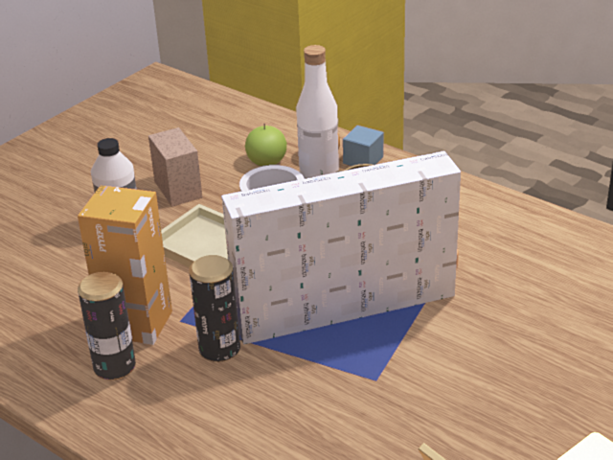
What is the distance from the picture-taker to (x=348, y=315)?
1.451m

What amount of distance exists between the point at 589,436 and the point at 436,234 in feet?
1.042

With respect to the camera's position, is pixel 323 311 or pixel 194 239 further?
pixel 194 239

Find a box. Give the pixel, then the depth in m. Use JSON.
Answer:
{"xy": [129, 254], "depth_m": 1.352}

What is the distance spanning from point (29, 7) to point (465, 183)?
0.757 meters

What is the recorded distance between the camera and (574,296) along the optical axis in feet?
4.854

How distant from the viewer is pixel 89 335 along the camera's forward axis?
52.92 inches

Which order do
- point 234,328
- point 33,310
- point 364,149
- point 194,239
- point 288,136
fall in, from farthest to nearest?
point 288,136
point 364,149
point 194,239
point 33,310
point 234,328

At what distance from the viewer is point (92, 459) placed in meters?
1.274

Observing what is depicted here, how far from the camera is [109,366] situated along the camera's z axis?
53.65 inches

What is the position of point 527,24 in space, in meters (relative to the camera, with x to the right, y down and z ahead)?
(0.751, -0.699, 3.805)

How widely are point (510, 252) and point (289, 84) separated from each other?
1.292m

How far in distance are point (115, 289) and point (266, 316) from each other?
20.3 centimetres

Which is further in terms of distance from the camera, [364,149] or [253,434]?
[364,149]

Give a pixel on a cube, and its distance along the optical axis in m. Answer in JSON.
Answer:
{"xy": [363, 147], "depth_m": 1.729}

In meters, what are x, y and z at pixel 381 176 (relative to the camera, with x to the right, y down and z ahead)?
(0.092, -0.065, 1.371)

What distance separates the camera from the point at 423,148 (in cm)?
360.5

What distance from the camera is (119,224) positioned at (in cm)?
132.9

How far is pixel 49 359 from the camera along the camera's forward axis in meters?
1.417
